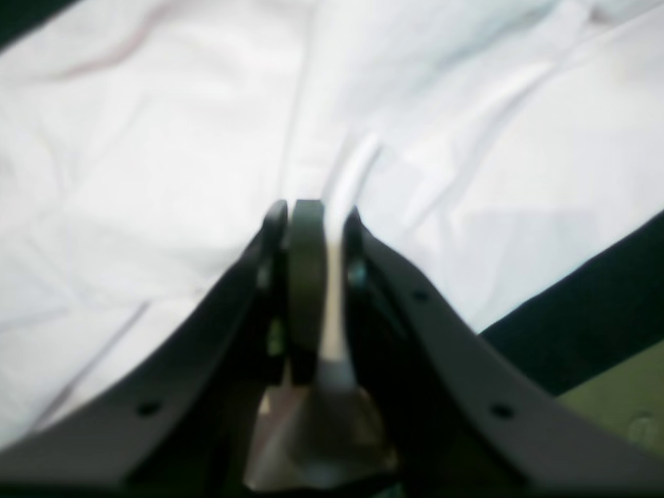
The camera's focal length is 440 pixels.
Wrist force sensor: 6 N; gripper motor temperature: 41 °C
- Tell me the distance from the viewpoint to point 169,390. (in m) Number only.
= 0.060
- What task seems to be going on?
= The gripper seems to be handling a piece of white fabric.
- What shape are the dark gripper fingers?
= They are wide at the bottom and taper towards their tips.
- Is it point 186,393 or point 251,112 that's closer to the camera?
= point 186,393
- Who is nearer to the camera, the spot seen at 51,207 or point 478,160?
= point 478,160
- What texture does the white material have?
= Soft folds and wrinkles.
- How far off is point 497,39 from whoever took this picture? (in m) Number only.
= 0.147
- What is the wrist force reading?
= 6 N
